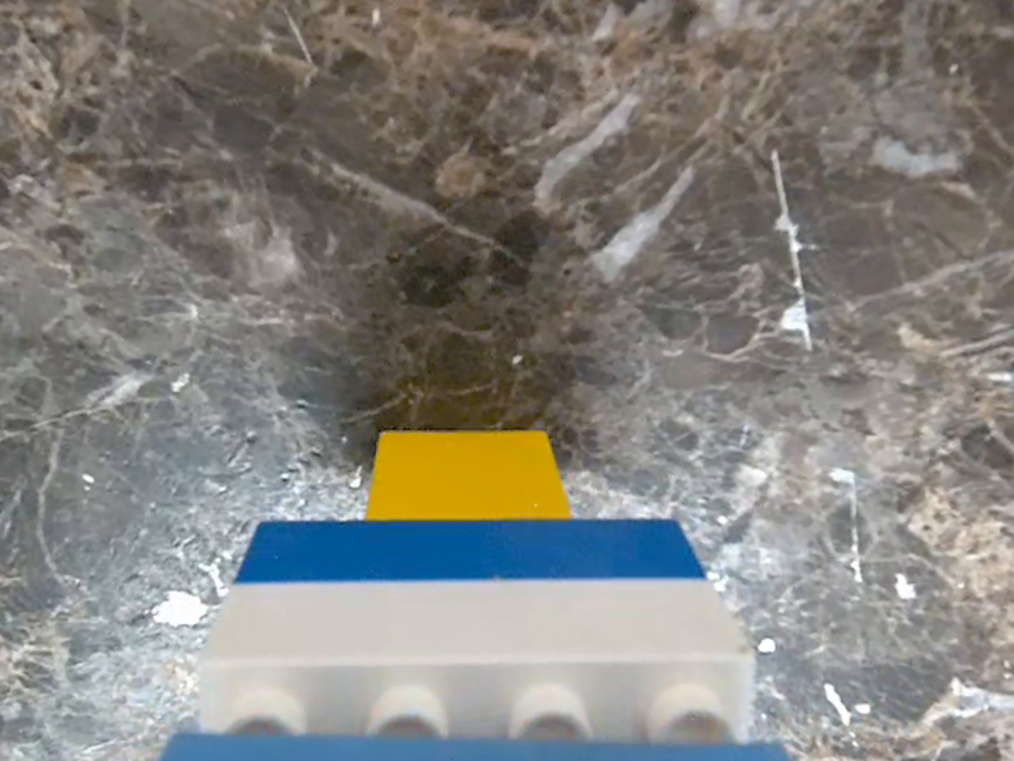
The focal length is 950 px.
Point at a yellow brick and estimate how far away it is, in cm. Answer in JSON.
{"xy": [447, 475], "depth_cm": 16.0}
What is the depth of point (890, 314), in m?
0.175
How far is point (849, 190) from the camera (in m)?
0.168
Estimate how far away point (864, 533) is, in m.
0.187
